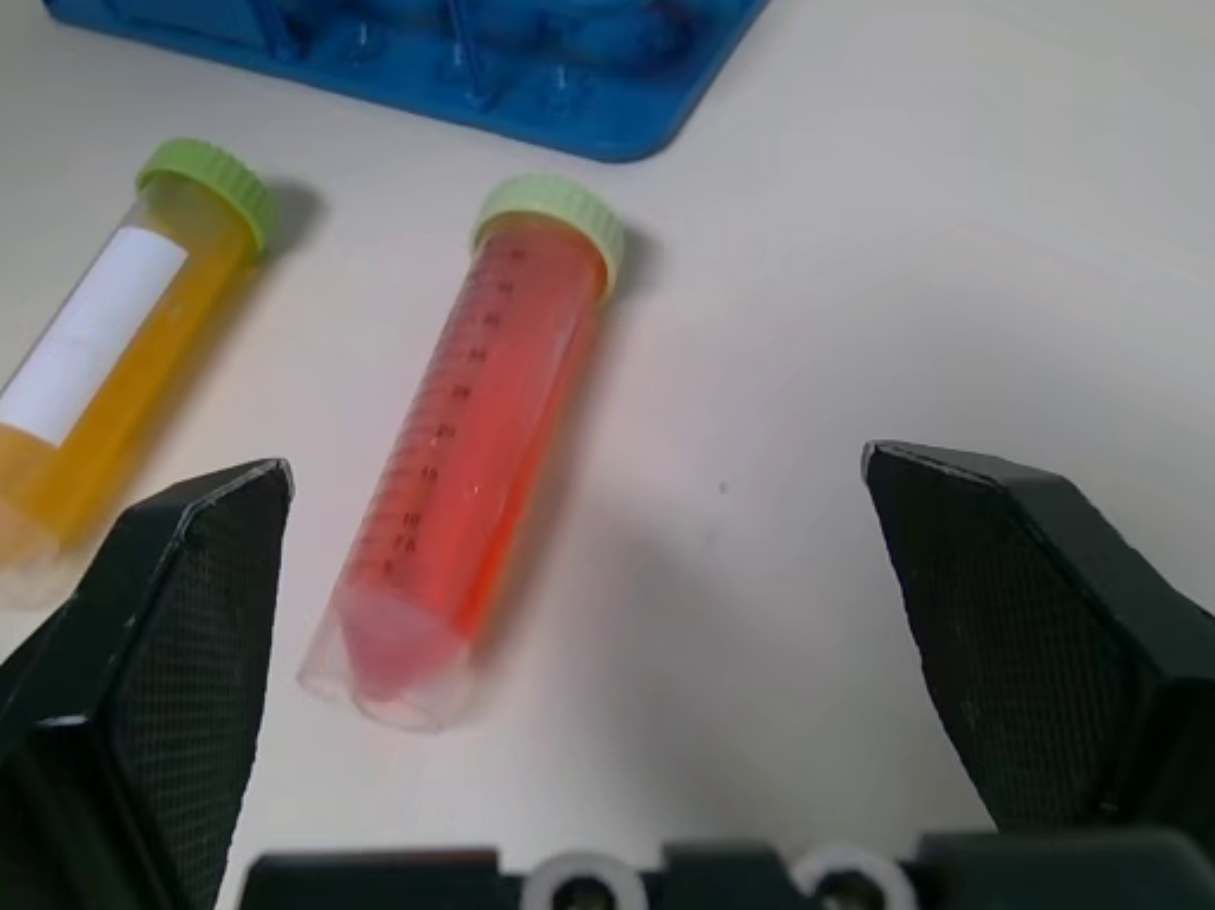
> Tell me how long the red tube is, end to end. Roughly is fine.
5 in.
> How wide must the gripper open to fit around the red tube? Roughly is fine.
1 in.
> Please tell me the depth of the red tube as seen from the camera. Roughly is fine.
7 in.
